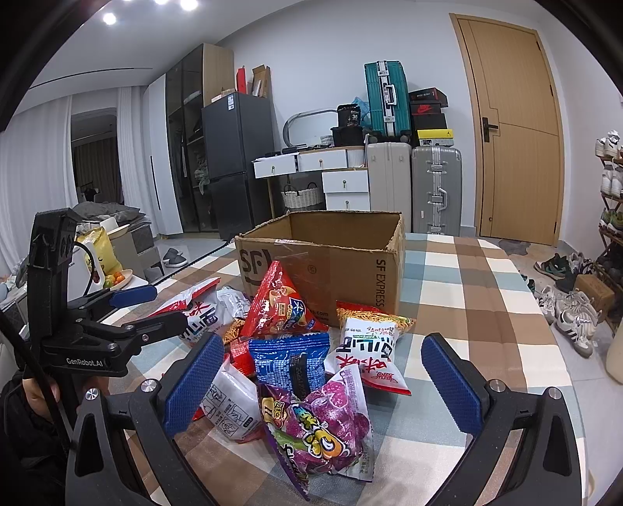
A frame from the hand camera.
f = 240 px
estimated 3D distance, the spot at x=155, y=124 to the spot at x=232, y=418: 149.3 inches.
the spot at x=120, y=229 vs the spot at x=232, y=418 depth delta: 34.0 inches.
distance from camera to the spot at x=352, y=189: 68.8 inches.
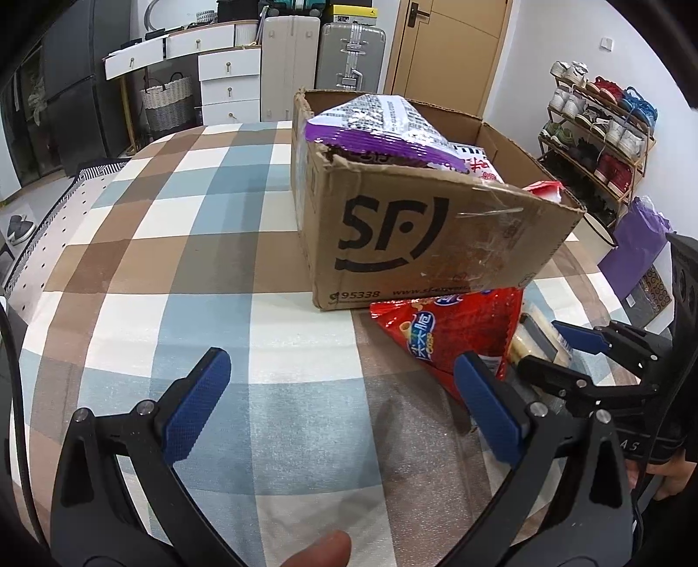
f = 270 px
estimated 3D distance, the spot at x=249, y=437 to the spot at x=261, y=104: 74.1 inches.
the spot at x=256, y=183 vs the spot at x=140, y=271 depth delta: 4.3 inches.
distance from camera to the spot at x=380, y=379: 6.9 inches.
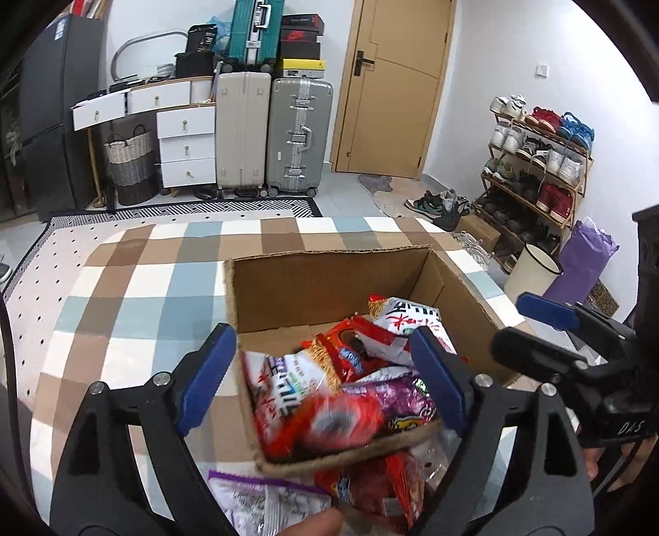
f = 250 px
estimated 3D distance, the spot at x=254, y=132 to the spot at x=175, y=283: 58.3 inches.
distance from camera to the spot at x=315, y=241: 17.9 inches.
